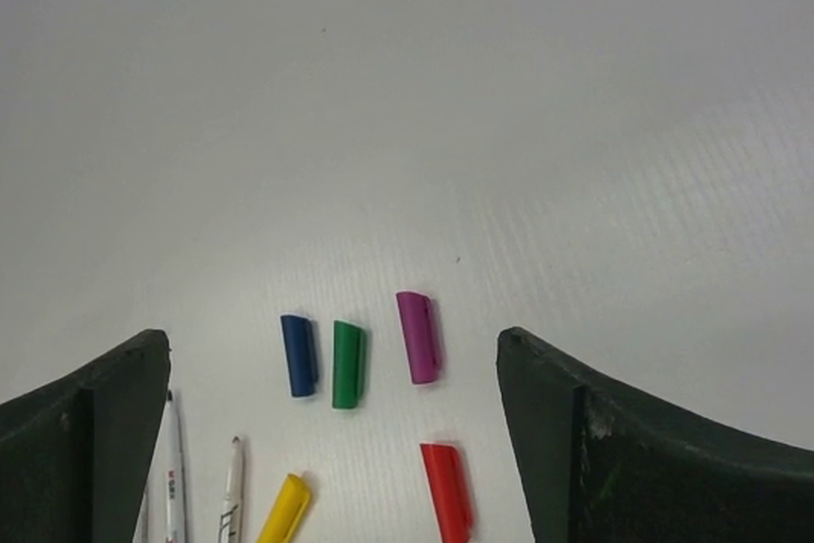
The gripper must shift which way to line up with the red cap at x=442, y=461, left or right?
Right.

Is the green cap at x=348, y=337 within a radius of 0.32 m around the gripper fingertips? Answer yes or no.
Yes.

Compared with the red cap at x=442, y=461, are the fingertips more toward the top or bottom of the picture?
Top.

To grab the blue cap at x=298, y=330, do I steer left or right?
Left.

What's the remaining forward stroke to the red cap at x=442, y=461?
1.5 cm.

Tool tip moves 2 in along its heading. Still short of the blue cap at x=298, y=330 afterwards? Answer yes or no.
Yes.

